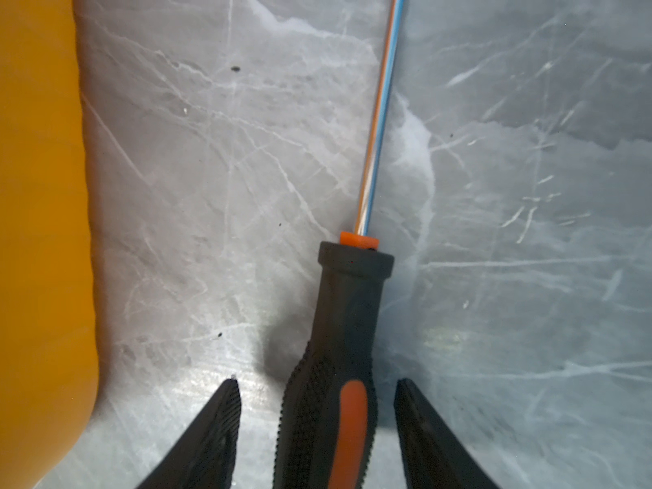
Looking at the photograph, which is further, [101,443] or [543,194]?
[101,443]

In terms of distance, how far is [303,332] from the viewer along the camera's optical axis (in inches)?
4.28

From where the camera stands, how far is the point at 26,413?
0.081 meters

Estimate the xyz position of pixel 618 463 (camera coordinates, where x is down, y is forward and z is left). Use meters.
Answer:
(0.074, 0.102, -0.105)

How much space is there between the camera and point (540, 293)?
0.100 meters

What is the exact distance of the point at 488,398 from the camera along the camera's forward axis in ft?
0.341

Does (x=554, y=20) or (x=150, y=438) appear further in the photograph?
(x=150, y=438)

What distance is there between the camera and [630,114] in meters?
0.094

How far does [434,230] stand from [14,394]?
0.138m

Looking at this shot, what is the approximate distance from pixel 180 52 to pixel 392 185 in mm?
96

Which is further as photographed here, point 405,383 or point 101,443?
point 101,443

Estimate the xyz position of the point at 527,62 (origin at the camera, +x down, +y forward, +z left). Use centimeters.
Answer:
(-6.0, 9.6, -7.1)

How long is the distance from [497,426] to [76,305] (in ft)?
0.530

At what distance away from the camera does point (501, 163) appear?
0.324 feet

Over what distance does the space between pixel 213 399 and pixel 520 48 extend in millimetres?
149

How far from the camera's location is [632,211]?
0.096 metres

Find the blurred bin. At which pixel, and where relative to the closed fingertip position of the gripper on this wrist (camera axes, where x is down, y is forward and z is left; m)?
[12,212], offset (-0.057, -0.016, 0.090)

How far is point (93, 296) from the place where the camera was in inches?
4.50
